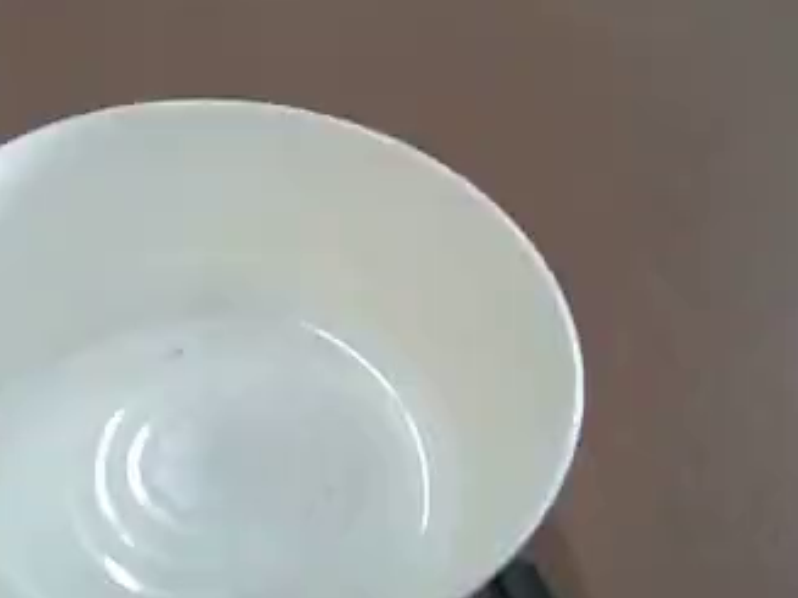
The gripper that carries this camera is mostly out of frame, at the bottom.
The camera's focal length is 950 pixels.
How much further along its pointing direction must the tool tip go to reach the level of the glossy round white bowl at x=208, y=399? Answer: 38 millimetres
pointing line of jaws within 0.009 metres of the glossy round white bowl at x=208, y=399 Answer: no
